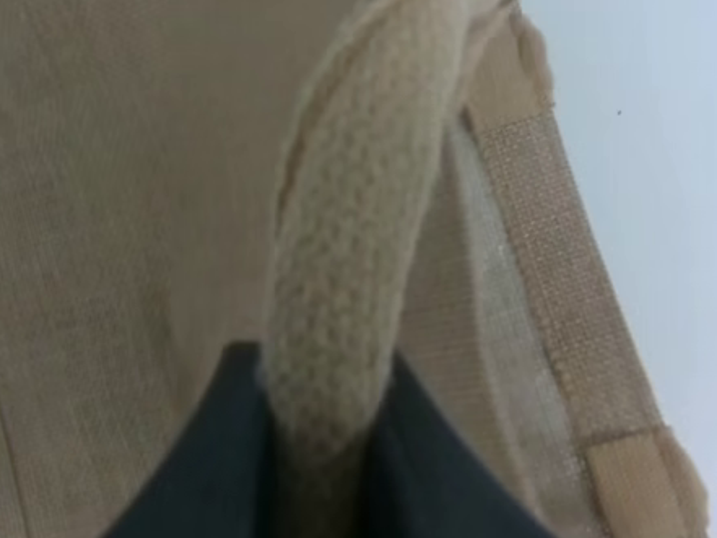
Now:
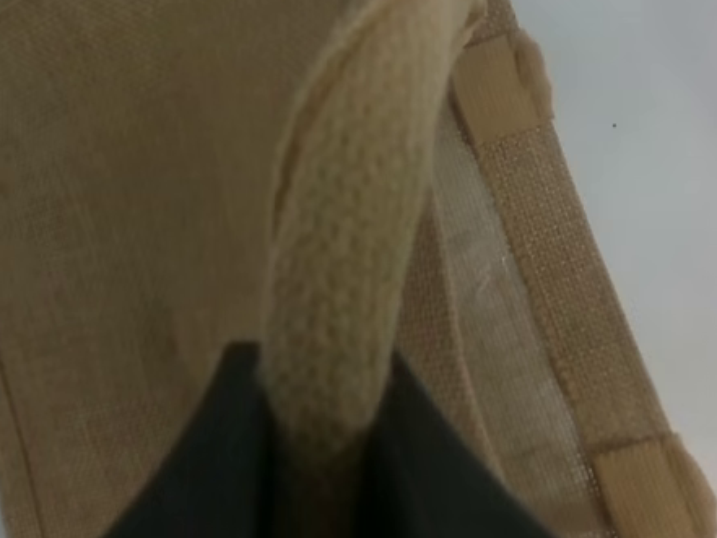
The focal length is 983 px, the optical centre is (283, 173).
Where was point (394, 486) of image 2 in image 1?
on the gripper
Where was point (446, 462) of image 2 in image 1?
on the gripper
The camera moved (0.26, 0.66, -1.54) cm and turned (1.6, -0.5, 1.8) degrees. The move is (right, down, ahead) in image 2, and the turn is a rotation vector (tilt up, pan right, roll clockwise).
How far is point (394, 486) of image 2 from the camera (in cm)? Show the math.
In image 1: it moves with the camera, so can't triangulate
Depth ≈ 8.8 cm
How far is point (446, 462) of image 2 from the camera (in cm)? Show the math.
In image 1: it moves with the camera, so can't triangulate
Depth ≈ 9.2 cm
